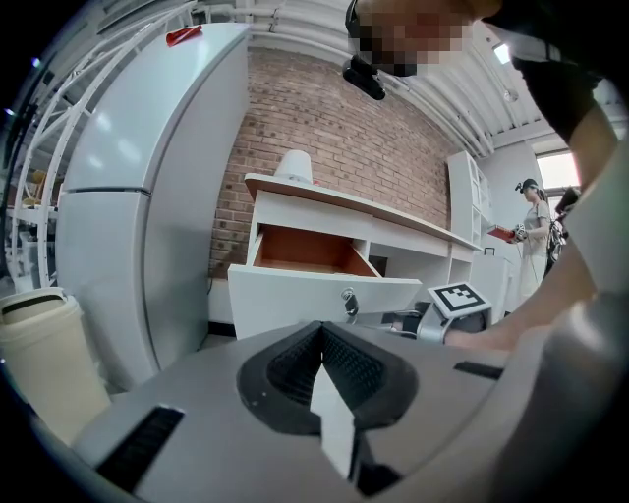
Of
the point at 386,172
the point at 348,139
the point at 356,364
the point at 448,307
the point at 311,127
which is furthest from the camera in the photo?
the point at 386,172

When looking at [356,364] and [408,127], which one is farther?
[408,127]

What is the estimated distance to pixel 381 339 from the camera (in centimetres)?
6.8

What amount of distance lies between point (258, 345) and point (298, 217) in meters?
0.31

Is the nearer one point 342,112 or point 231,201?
point 231,201

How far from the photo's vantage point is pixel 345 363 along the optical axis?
73 mm

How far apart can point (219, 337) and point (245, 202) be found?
0.82 m

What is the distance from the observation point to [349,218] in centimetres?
39.0

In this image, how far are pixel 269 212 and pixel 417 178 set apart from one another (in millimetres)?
1470

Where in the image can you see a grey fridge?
(129, 195)

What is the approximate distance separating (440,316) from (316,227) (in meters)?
0.30

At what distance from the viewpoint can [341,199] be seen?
13.17 inches

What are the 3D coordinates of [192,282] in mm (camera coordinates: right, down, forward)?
(-544, 142, 536)

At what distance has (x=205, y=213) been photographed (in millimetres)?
597

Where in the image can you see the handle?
(349, 301)

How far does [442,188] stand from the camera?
129.6 cm

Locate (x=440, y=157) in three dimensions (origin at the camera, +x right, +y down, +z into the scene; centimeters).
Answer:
(148.9, -110.9, 129.2)

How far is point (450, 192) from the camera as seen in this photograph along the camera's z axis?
1341 mm

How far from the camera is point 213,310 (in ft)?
2.43
